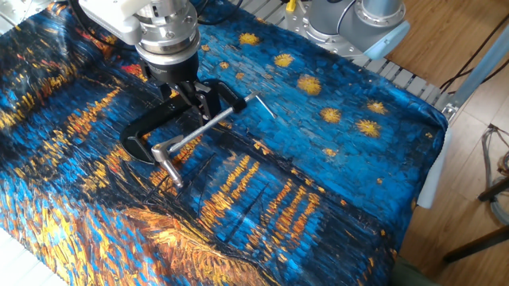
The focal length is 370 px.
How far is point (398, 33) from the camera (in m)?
0.84
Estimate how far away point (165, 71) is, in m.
0.51
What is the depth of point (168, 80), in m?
0.52
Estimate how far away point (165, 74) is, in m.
0.51
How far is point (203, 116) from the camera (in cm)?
60.0
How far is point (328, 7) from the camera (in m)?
0.92
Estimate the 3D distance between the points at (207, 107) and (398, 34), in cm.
53.5
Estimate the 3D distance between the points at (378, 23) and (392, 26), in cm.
3.5
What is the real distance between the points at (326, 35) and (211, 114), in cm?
55.0
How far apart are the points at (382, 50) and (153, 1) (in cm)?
61.5
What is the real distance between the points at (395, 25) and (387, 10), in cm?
5.1
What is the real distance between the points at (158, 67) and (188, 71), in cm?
4.2
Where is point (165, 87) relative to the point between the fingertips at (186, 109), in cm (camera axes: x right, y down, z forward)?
-3.4, -3.6, -0.8
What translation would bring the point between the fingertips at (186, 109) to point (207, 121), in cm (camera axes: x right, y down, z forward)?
4.1, 2.3, -3.5
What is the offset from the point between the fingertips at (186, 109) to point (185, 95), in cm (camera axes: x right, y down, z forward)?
1.4, -1.3, -8.1
